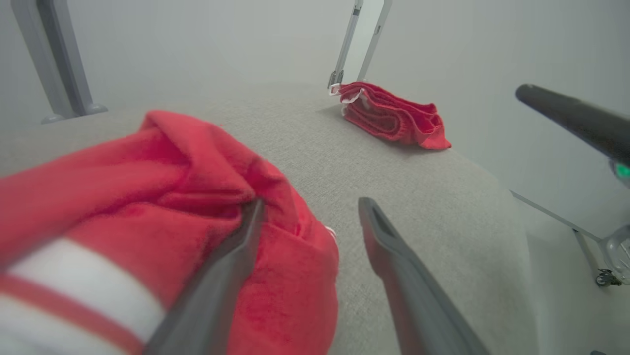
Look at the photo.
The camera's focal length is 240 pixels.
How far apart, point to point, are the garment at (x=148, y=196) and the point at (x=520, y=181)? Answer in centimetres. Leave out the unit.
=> 103
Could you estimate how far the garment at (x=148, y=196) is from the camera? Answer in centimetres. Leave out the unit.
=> 8
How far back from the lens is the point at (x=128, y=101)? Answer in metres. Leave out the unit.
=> 0.54
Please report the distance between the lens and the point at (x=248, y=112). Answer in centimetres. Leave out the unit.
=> 32
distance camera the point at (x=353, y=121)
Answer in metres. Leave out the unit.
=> 0.37
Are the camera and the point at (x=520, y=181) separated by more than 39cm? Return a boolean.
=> true
